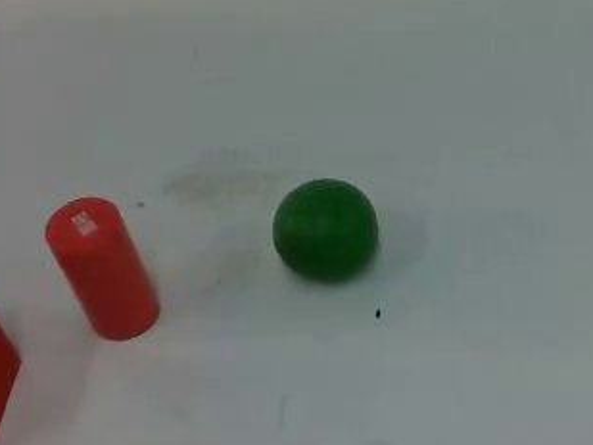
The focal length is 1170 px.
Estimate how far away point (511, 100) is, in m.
0.574
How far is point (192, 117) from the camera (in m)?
0.579
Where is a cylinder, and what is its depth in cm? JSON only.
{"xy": [89, 236], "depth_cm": 44.8}
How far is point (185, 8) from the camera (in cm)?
63.7
